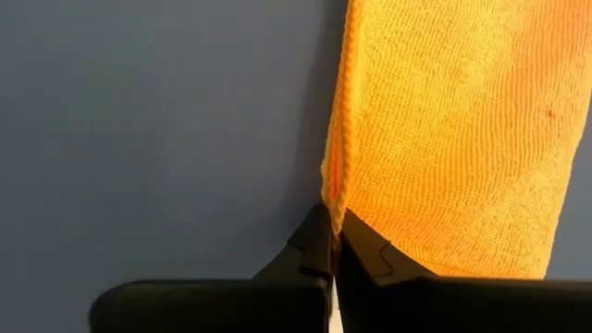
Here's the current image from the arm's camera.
Range to the surface at x=90, y=166?
8.8 cm.
Estimate how far from the lens the surface at x=528, y=160 is.
13.0 cm.
Checking: how far is the surface at x=31, y=104 from the surface at x=134, y=140?
2.7 cm.
need distance the surface at x=90, y=166 to the surface at x=528, y=160
16.9 cm.
Compute the depth of the surface at x=31, y=104 in camera coordinates.
8.2 cm.
